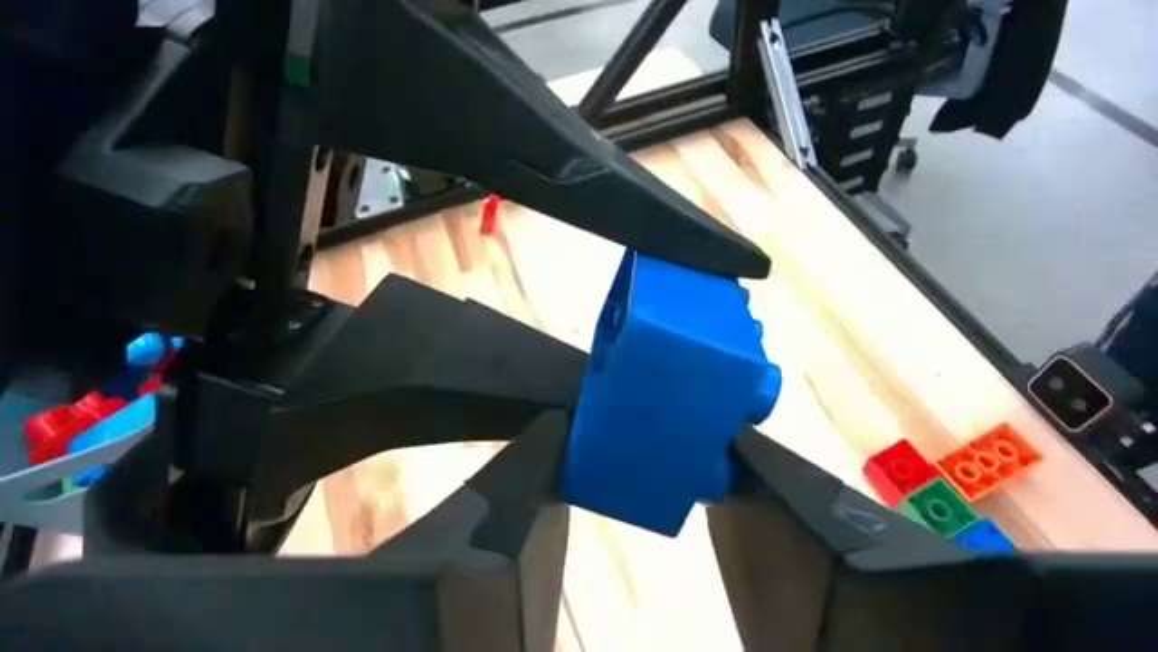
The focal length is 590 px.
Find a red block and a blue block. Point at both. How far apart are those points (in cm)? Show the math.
Red block: at (898, 471), depth ≈ 38.9 cm
Blue block: at (681, 383), depth ≈ 7.5 cm
Gap across the image ≈ 21.6 cm
Depth gap = 38.9 - 7.5 = 31.4 cm
Total distance = sqrt(gap across the image^2 + depth gap^2) = sqrt(21.6^2 + 31.4^2) = 38.1 cm
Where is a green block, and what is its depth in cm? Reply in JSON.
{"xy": [934, 500], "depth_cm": 37.0}
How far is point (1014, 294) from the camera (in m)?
1.52
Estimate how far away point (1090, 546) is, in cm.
36.7
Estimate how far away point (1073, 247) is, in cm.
160.8
